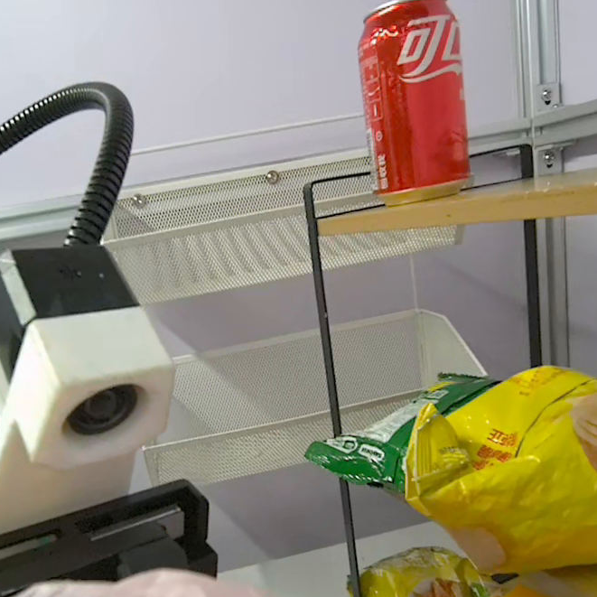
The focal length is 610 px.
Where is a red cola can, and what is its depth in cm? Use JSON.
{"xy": [406, 52], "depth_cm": 37.9}
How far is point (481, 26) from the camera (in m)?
0.66
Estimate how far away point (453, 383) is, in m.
0.47
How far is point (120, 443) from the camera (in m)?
0.15
